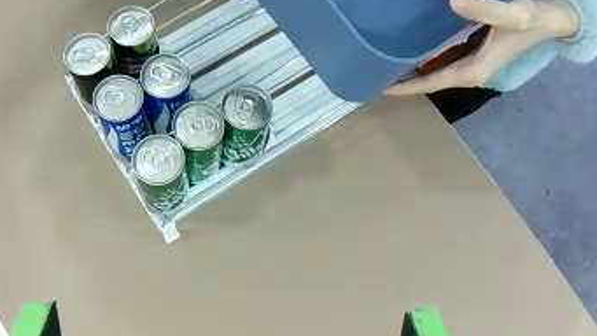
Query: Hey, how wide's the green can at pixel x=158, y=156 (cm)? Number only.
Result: 4.7
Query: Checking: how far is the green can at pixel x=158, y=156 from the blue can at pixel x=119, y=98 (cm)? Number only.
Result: 7.3
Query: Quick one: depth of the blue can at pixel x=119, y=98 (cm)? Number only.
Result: 62.8
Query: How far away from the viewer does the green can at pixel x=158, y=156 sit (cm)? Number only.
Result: 60.8
